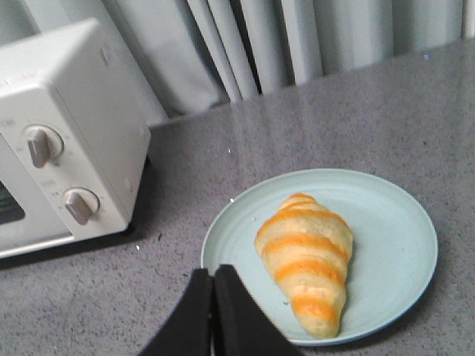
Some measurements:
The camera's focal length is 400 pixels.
[INFO] the pale green plate located at <397, 245> lateral offset from jaws: 0.16 metres right
[INFO] gripper advance to level with the bread located at <304, 260>: 0.18 metres
[INFO] fingertip plane to the pale green plate located at <397, 245>: 0.21 metres
[INFO] the bread located at <304, 260> offset from gripper (L/R): 0.07 metres right
